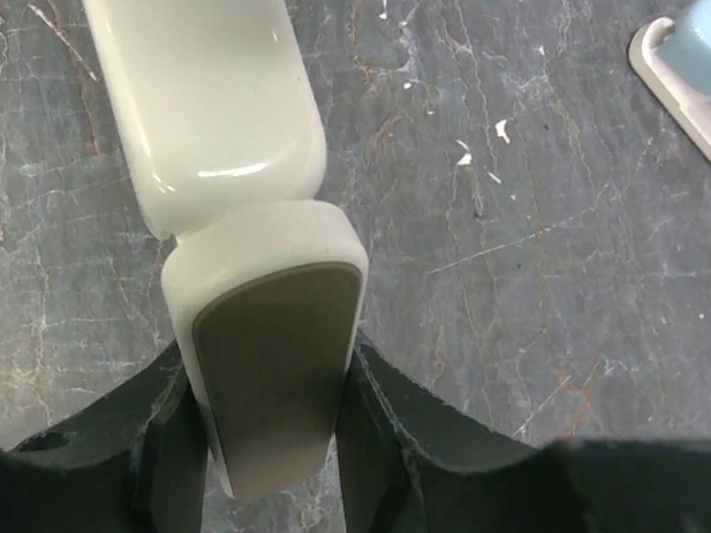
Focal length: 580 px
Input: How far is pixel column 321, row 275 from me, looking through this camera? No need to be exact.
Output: approximately 3 inches
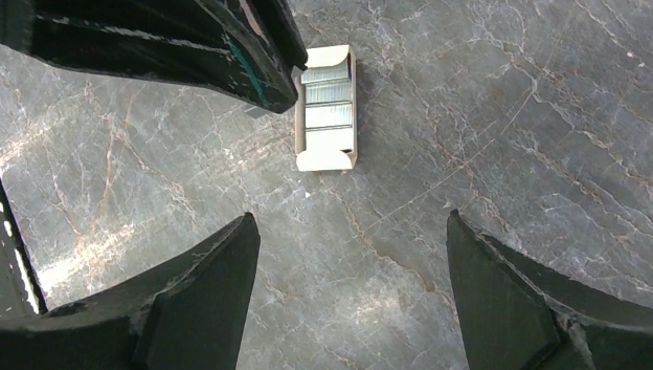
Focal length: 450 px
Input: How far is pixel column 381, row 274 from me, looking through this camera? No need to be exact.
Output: approximately 9 inches
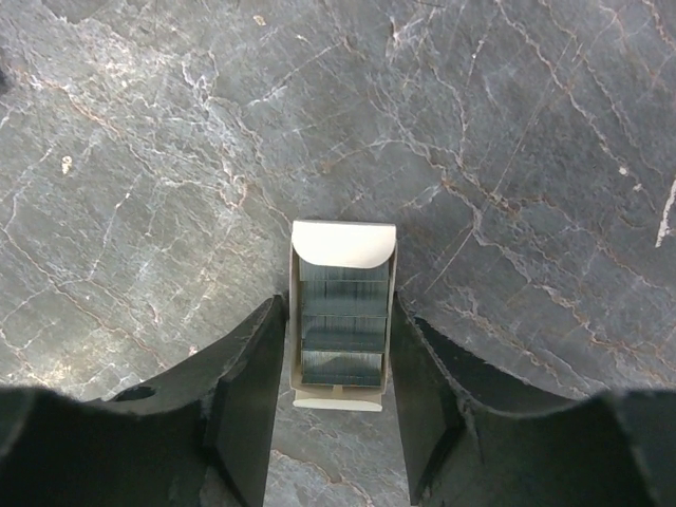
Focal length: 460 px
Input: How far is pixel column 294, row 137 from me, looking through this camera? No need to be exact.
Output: approximately 5 inches
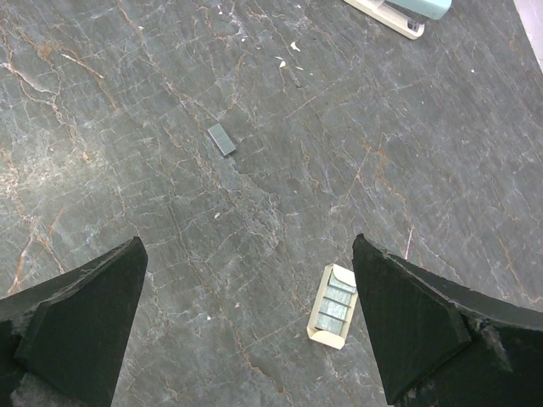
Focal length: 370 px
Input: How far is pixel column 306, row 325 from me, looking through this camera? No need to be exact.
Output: approximately 12 inches
